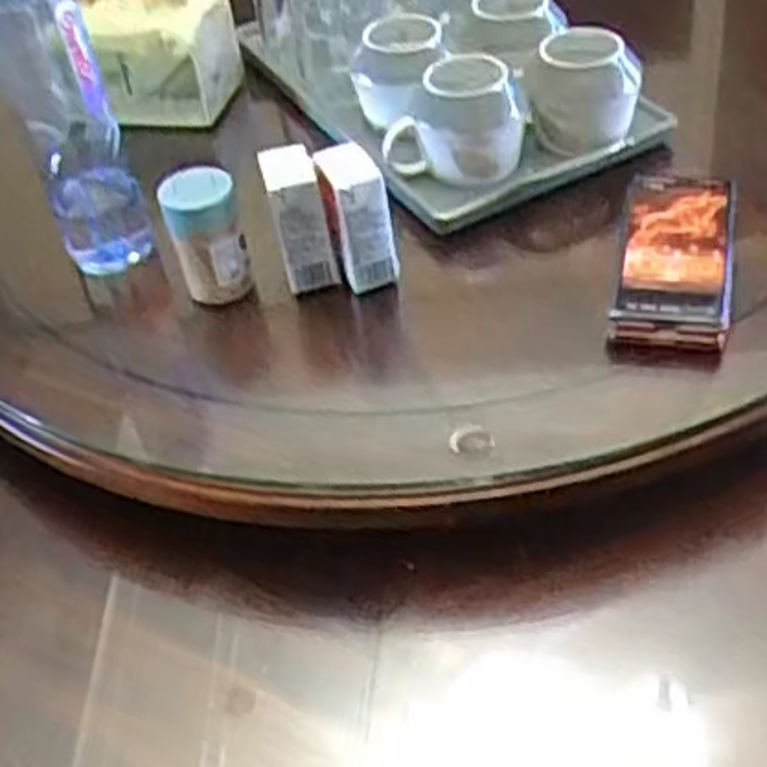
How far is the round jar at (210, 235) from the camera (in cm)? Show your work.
Edges: (189, 167), (224, 305)
True size ≈ 9.9 cm
Apparent size = √((224 - 189)² + (305 - 167)²) = 142 px
Focal length ≈ 1110 px
Distance from the camera = focal length × true size / apparent size = 1110 × 9.9 / 142 = 77.4 cm
